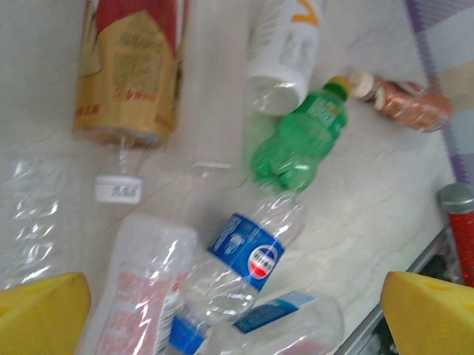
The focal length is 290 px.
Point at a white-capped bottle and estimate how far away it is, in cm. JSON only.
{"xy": [284, 48], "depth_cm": 25.1}
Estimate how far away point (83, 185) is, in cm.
22.1
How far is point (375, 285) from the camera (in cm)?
39.5
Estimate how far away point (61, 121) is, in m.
0.216
